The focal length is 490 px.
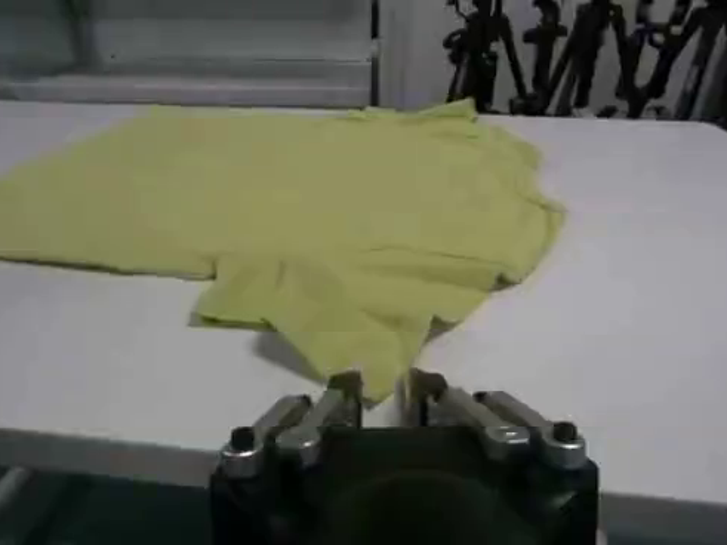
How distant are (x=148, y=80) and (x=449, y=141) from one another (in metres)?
1.00

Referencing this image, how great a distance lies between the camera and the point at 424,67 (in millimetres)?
1544

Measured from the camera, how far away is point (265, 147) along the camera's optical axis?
1.814 feet

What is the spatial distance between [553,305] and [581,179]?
0.769ft

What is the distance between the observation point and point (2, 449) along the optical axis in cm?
21.7

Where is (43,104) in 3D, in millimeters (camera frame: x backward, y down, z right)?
(-754, -254, -485)

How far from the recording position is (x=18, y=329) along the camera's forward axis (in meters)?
0.27

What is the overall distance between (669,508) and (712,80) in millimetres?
1343

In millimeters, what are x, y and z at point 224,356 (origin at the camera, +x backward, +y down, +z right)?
(-250, 43, -71)

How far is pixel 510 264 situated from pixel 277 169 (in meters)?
0.27

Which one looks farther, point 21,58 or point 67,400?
point 21,58

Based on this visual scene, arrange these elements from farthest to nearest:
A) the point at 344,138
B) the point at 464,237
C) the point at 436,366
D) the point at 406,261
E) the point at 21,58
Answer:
the point at 21,58 > the point at 344,138 > the point at 464,237 > the point at 406,261 > the point at 436,366

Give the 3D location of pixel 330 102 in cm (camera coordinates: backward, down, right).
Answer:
(-112.6, -38.5, -7.4)

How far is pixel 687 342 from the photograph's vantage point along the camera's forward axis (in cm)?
25.4

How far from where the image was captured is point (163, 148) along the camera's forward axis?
0.55 meters

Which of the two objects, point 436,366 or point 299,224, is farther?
point 299,224

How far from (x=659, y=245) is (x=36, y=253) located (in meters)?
0.44

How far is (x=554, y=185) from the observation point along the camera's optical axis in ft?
1.48

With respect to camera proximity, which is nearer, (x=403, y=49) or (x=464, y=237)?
(x=464, y=237)

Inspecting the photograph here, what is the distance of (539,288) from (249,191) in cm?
26.2

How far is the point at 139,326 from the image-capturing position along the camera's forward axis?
272 mm

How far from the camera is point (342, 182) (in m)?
0.45

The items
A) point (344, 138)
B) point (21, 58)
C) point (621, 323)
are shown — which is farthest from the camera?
point (21, 58)
